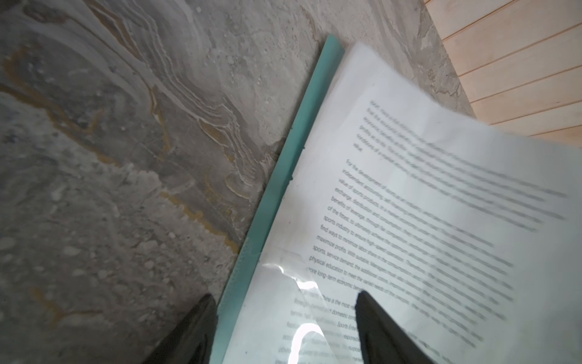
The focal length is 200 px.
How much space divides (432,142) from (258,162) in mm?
141

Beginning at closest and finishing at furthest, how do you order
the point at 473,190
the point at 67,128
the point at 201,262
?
the point at 67,128
the point at 201,262
the point at 473,190

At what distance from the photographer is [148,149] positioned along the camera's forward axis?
87 millimetres

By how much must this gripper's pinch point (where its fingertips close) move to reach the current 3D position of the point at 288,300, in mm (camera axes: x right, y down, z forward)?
(2, 13, 28)

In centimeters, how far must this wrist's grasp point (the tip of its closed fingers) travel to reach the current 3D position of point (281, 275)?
2.7

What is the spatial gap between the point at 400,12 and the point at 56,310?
1.092ft

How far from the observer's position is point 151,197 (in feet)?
0.285

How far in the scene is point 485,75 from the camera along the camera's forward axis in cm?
34.6

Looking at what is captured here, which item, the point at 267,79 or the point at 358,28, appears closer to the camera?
the point at 267,79

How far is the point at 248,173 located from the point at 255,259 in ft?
0.146

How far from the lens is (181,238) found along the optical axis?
3.65 inches

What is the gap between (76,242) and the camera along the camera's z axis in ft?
0.240

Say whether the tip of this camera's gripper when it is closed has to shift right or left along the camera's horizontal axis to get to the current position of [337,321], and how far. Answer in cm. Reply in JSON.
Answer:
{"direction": "right", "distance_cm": 3.7}

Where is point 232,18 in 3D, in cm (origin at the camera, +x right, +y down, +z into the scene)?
(-2.9, -8.6, 11.1)

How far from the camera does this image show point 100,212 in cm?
7.7

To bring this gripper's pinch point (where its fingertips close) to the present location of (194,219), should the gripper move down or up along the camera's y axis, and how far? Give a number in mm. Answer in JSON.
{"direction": "up", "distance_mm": 37}

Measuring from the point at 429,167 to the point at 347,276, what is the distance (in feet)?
0.328

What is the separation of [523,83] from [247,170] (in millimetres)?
499

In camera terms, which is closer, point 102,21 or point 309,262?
point 102,21

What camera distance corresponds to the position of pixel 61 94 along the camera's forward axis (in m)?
0.073

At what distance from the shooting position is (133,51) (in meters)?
0.085

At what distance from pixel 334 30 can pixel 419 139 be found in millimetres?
103

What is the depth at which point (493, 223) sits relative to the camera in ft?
0.492

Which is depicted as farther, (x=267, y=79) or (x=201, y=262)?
(x=267, y=79)

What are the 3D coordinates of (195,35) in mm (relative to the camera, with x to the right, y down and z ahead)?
(-44, -69, 99)

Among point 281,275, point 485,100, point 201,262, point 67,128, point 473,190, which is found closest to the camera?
point 67,128

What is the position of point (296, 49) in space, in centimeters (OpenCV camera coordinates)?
(0.7, -8.5, 13.5)
